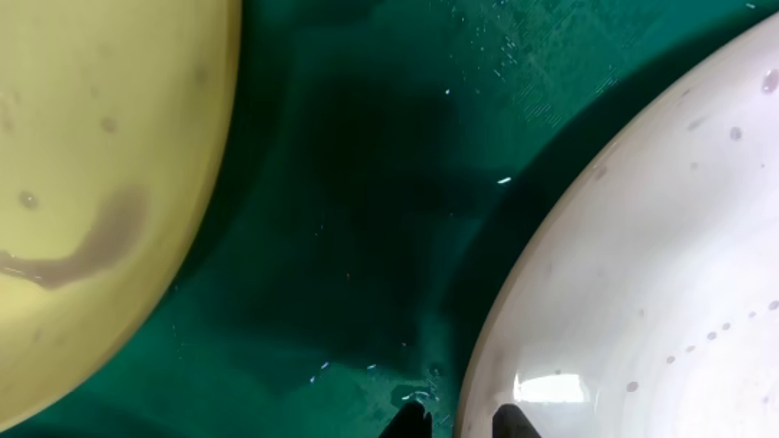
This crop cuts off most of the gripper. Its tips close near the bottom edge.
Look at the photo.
- the white plate near (719,290) camera distance: 9.7cm
- lateral gap from the fingertips to the white plate near (719,290): right 5.5cm
- Vertical gripper aim correction toward the white plate near (719,290) (wrist cam): up
